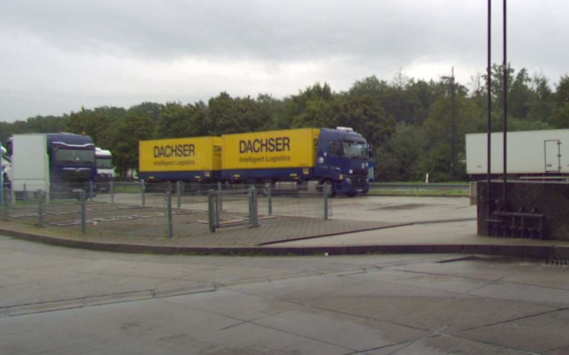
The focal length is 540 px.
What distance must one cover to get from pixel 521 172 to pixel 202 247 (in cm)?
3032

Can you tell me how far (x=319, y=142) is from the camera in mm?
31480

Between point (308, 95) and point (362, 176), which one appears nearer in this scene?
point (362, 176)

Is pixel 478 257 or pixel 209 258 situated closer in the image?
pixel 478 257

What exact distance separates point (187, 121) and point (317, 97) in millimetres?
17458

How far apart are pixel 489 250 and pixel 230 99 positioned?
202 ft

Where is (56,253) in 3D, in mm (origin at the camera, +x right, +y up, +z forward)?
(-4442, -1451, 11617)

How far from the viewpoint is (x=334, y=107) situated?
2101 inches

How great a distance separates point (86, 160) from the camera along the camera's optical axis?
3234cm

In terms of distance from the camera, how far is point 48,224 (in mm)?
14522

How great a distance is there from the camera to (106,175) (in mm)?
49321

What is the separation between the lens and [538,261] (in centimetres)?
872

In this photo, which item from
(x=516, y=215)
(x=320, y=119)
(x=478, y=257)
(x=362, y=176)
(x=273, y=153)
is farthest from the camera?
(x=320, y=119)

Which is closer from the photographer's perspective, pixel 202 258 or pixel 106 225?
pixel 202 258

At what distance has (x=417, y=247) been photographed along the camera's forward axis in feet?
30.5

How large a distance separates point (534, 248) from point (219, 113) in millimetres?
55689

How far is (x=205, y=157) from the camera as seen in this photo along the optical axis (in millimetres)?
37958

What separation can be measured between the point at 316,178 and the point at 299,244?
22110 millimetres

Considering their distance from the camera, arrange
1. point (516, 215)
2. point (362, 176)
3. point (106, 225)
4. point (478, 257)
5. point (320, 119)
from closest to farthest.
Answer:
point (478, 257)
point (516, 215)
point (106, 225)
point (362, 176)
point (320, 119)

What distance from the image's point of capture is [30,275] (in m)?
8.95

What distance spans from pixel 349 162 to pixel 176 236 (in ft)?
63.7

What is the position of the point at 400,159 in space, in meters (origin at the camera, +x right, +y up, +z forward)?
(11.19, 1.66, 51.53)

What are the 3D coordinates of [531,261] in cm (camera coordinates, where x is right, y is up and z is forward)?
(417, -139, 874)
